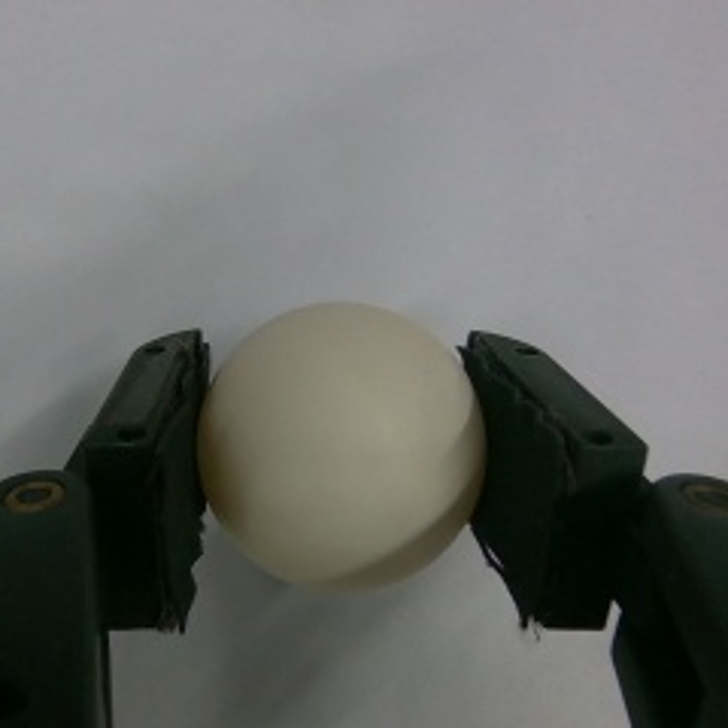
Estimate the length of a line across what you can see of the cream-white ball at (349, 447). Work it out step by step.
True size ≈ 3.7 cm
Opposite edges: (198, 447), (483, 447)
Apparent size = 483 - 198 = 285 px
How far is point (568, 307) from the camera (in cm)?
14.1
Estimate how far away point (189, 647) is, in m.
0.124
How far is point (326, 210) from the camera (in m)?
0.147
